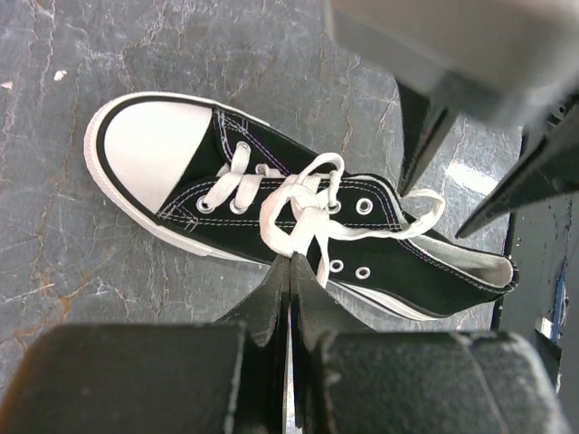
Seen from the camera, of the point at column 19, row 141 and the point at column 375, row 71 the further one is the point at column 375, row 71.
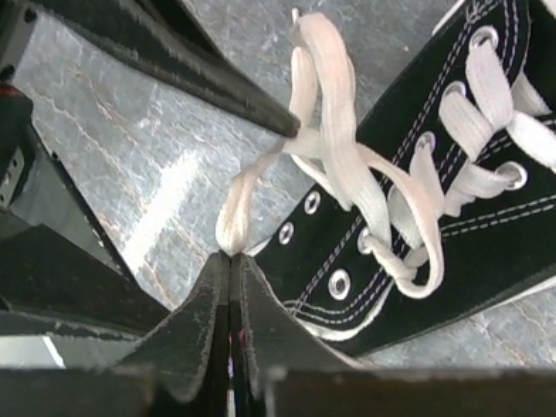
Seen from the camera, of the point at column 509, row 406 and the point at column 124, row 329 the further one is the point at column 124, row 329.
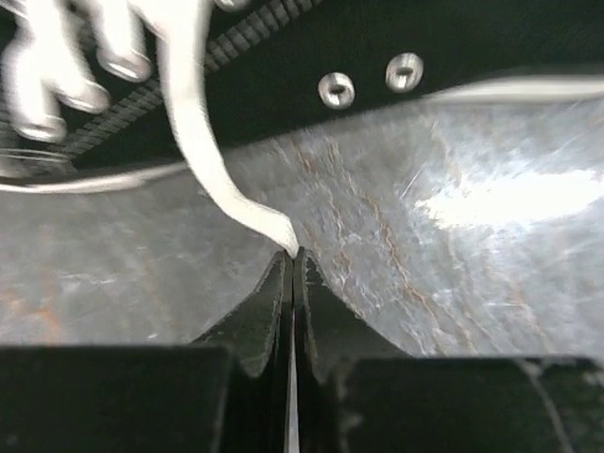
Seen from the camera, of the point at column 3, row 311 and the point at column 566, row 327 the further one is the point at column 3, row 311.
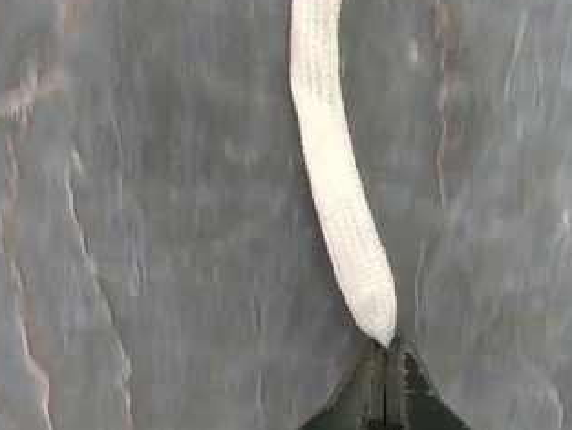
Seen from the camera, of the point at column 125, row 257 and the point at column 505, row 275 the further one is the point at column 125, row 257.
